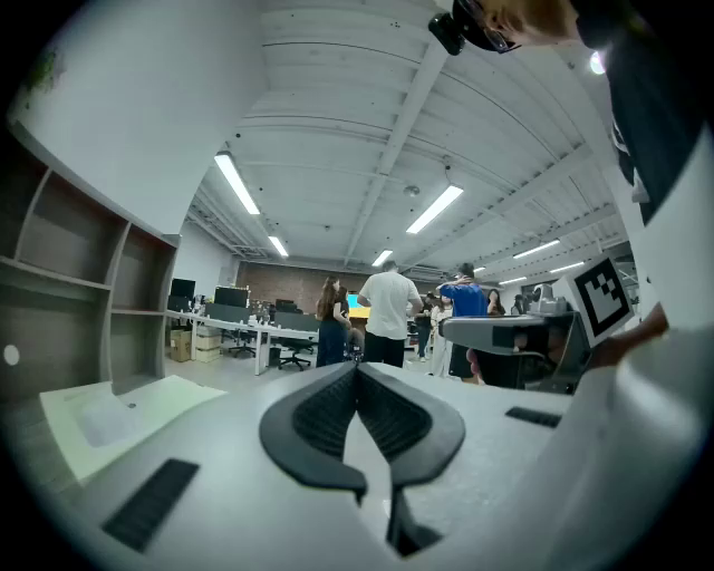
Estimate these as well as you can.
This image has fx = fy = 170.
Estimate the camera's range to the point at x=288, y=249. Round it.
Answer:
473 centimeters.
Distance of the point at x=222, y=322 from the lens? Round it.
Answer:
Close to 220 centimeters.
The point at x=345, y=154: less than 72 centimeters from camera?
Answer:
nope
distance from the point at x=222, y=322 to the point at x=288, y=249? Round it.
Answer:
Roughly 301 centimeters in a straight line.
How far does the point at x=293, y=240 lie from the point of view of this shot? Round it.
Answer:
428 centimeters, roughly.
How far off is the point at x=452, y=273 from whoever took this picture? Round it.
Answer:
494 centimeters from the camera.
